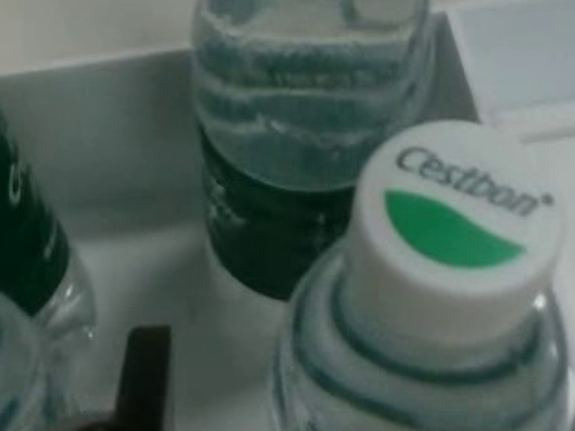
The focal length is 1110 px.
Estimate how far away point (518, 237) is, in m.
0.167
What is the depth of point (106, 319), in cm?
37.2
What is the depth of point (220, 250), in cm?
33.1
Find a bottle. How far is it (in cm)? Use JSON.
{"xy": [311, 19], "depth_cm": 24.8}
